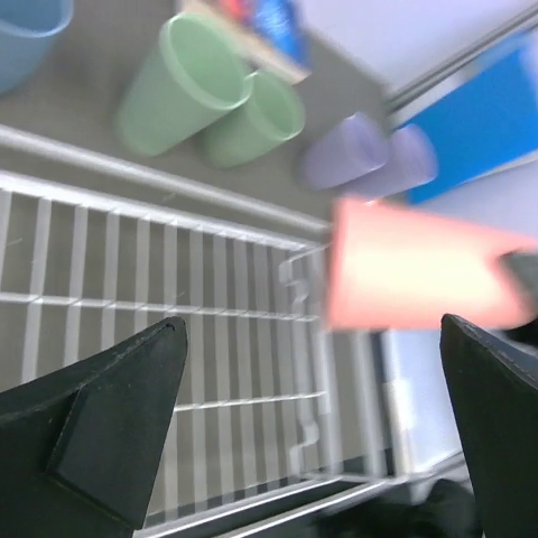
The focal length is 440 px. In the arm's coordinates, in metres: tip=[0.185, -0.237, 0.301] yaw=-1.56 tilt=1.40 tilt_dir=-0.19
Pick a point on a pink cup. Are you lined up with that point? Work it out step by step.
Pink cup: pixel (408, 268)
Spot straight below the gripper: (36, 404)
Error right in the picture ≈ 0.093 m
Error up in the picture ≈ 0.058 m
Picture right, in the arm's axes = (cos(yaw), sin(yaw)) = (cos(-1.56), sin(-1.56)) = (0.011, -1.000)
Picture up, in the arm's axes = (-sin(yaw), cos(yaw)) = (1.000, 0.011)
Move = error right × picture right + error up × picture up = 0.093 × (0.011, -1.000) + 0.058 × (1.000, 0.011) = (0.059, -0.092) m
Target = tip + move = (0.185, -0.237) + (0.059, -0.092) = (0.244, -0.329) m
Length of the move = √(0.059² + (-0.092)²) = 0.109 m
Lined up (within 0.02 m)? 0.109 ≥ 0.02, so no
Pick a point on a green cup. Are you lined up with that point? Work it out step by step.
Green cup: pixel (192, 100)
Spot straight below the gripper: (36, 404)
Error right in the picture ≈ 0.024 m
Error up in the picture ≈ 0.237 m
Picture right, in the arm's axes = (cos(yaw), sin(yaw)) = (cos(-1.56), sin(-1.56)) = (0.011, -1.000)
Picture up, in the arm's axes = (-sin(yaw), cos(yaw)) = (1.000, 0.011)
Move = error right × picture right + error up × picture up = 0.024 × (0.011, -1.000) + 0.237 × (1.000, 0.011) = (0.237, -0.021) m
Target = tip + move = (0.185, -0.237) + (0.237, -0.021) = (0.422, -0.258) m
Length of the move = √(0.237² + (-0.021)²) = 0.238 m
Lined up (within 0.02 m)? 0.238 ≥ 0.02, so no
